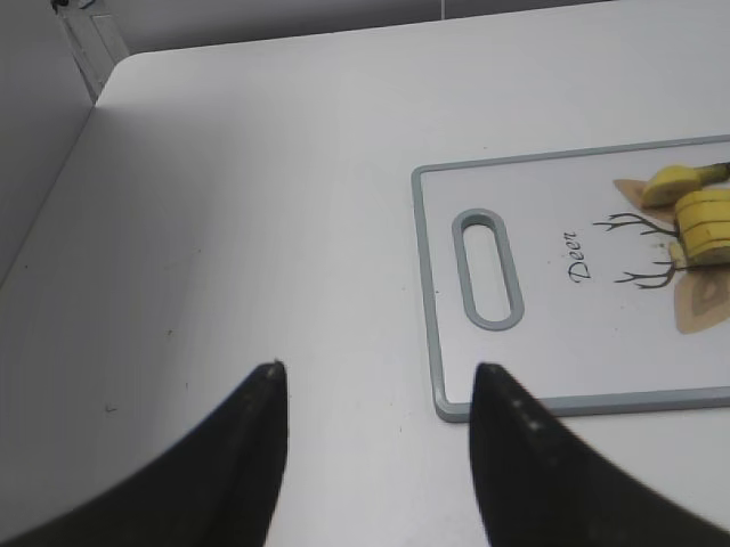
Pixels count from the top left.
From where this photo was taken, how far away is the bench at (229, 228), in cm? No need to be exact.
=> Around 46 cm
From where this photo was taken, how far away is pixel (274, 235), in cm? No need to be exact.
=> Around 45 cm
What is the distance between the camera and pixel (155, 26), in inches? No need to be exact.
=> Around 26 in
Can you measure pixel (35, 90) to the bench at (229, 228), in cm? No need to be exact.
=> Around 21 cm
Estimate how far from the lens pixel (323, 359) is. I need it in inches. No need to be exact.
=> Around 15 in
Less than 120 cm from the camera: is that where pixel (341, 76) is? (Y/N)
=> Y
